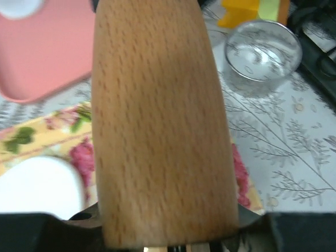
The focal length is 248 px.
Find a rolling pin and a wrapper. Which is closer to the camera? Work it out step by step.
Rolling pin: at (162, 114), depth: about 6.7 cm
Wrapper: at (33, 185), depth: about 23.1 cm
Compare the depths: 6.7 < 23.1
Closer to the camera: rolling pin
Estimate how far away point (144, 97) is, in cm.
6.9
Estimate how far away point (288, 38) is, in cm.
23.8
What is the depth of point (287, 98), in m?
0.251
